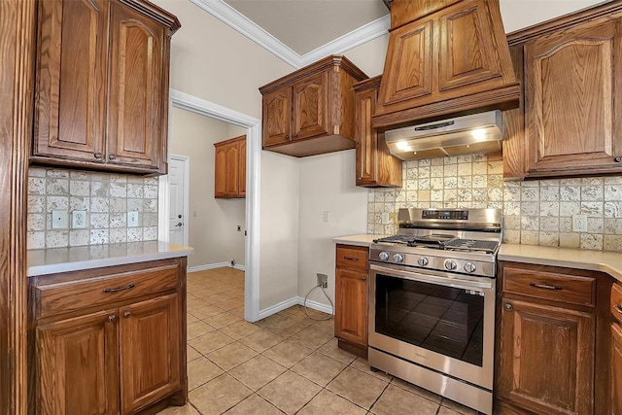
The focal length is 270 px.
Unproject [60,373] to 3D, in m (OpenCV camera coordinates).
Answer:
(-1.13, 0.75, 1.21)

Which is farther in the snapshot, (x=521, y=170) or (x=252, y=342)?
(x=252, y=342)

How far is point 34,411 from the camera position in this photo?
1.13m

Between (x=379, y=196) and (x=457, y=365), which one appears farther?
(x=379, y=196)

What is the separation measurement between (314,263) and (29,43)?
9.21 feet

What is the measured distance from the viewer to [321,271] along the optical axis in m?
3.16

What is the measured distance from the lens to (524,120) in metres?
1.75

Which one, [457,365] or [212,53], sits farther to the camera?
[212,53]

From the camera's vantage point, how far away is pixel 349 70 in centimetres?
251

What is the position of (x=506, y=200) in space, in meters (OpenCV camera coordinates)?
(1.51, -0.05, 2.04)

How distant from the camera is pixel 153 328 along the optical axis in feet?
4.91

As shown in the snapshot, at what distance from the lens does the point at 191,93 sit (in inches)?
89.6

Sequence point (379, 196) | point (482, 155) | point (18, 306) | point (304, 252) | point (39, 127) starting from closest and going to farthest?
1. point (18, 306)
2. point (39, 127)
3. point (482, 155)
4. point (379, 196)
5. point (304, 252)

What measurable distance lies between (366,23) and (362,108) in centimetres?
99

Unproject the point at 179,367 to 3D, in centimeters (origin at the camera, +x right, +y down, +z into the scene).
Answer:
(-80, 97, 161)

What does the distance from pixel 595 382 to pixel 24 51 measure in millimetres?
3031

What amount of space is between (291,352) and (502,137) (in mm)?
2298

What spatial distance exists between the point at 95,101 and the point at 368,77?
2.38 meters

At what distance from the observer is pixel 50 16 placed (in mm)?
1325

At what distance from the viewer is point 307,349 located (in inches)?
90.9

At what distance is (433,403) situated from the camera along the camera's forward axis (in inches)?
66.1

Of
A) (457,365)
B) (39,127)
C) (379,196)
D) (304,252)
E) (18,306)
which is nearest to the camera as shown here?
(18,306)

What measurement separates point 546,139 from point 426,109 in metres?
0.75
